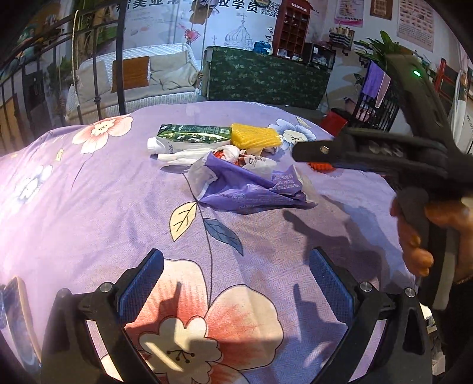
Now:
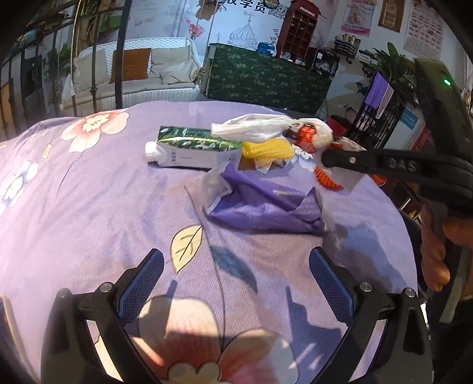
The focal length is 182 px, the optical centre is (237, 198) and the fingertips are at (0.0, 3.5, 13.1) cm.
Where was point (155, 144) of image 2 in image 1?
[155, 139]
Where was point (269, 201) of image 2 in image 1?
[251, 182]
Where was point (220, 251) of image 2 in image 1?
[211, 222]
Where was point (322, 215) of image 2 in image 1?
[303, 189]
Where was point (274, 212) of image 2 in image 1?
[256, 190]
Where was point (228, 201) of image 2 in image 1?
[215, 187]
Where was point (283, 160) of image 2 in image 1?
[273, 147]
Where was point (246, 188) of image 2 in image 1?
[230, 173]
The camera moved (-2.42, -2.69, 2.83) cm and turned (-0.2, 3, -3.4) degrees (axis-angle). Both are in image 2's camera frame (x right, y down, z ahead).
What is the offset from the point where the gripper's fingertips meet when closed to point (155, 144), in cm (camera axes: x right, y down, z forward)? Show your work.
In image 1: (155, 139)
Lens distortion: too large to triangulate
Estimated depth ≈ 21.4 cm
Right of the camera ≈ -10.8 cm
Down from the camera ≈ -7.1 cm
Offset = (right, down, depth) - fingertips = (-10.8, -7.1, 21.4) - (0.0, 3.5, 13.1) = (-10.8, -10.6, 8.3) cm
Would the fingertips close on that exact spot? no
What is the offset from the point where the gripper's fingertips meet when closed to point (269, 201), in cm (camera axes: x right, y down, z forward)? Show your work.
In image 1: (251, 182)
Lens distortion: small
Corrected for the turn = (251, 182) rotated by (0.2, -3, 3.4) degrees = (242, 182)
Parallax in x = 242 - 269 = -27 px
Pixels from centre = 242 - 237 = 5 px
Depth = (focal length × move right - pixels from centre × move ahead) / parallax = (182 × (-2.42) - 5 × 2.83) / (-27) = (-440.44 - 14.15) / (-27) = -454.59 / (-27) = 16.8 cm
Right of the camera = (x - centre x) × depth / focal length = (269 - 237) × 16.8 / 182 = 3.0 cm
Down from the camera = (y - centre y) × depth / focal length = (201 - 198) × 16.8 / 182 = 0.3 cm
Offset = (right, down, depth) - fingertips = (3.0, 0.3, 16.8) - (0.0, 3.5, 13.1) = (3.0, -3.2, 3.7) cm
Would the fingertips close on that exact spot? no
